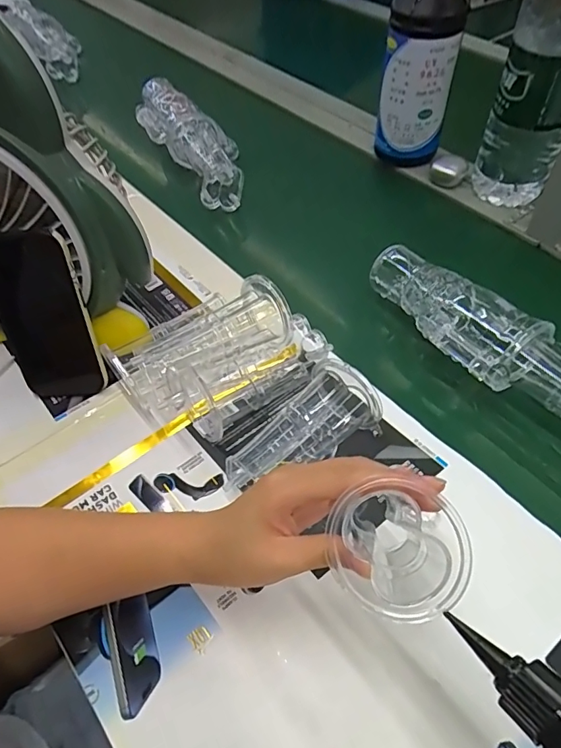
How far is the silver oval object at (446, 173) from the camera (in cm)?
63.8
